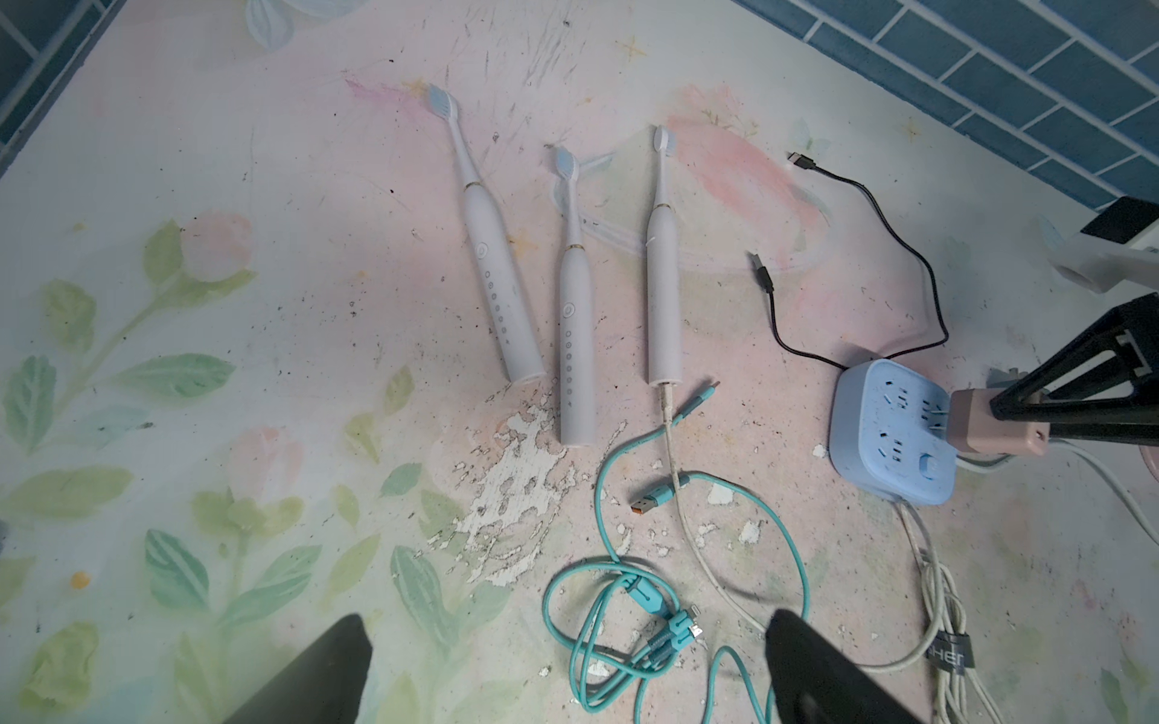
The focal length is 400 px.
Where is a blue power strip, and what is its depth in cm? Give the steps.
Location: (891, 454)
Edges: (885, 497), (905, 367)
Span in the image = sqrt((905 - 885)^2 + (497 - 367)^2) = 132 px
True span: about 10.0 cm
Distance = focal length * true span / span in the image = 400 * 10.0 / 132 = 30.3 cm
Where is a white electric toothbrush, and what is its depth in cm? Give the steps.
Location: (661, 247)
Edges: (660, 126), (665, 383)
Span in the image = sqrt((665 - 660)^2 + (383 - 126)^2) = 257 px
True span: about 20.5 cm
Distance = focal length * true span / span in the image = 400 * 20.5 / 257 = 31.9 cm
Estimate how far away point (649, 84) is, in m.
0.36
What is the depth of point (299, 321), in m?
0.26
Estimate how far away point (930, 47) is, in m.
0.42
